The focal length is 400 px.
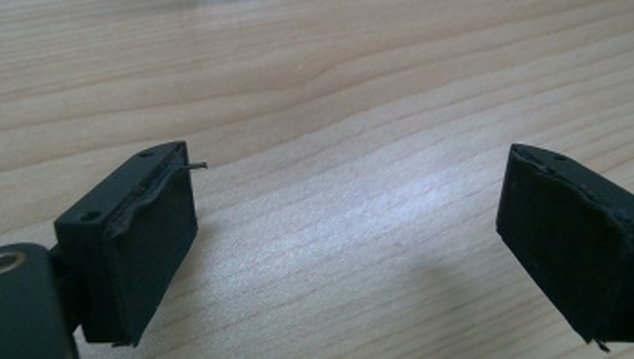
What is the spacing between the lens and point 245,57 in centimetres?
14.0

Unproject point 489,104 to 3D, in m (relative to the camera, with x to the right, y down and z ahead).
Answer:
(0.063, -0.027, 0.142)

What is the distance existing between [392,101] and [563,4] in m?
0.11

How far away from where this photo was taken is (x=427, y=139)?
132mm

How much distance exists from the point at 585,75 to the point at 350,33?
0.314 feet

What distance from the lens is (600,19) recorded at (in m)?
0.17

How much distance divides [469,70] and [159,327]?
0.13 m

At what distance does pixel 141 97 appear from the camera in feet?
0.42

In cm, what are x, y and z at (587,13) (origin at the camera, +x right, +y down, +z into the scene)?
(12.2, -7.5, 17.4)

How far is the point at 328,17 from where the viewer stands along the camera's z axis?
153 mm

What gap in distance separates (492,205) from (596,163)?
46 millimetres

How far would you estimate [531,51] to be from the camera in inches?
6.20

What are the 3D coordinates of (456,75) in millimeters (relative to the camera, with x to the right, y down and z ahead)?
(52, -39, 147)

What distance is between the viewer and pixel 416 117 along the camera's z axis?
0.14 m

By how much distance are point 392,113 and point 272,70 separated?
45 mm

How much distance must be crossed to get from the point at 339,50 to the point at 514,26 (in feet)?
0.26

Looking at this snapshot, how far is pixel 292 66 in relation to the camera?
0.459ft

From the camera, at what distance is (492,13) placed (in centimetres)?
16.6
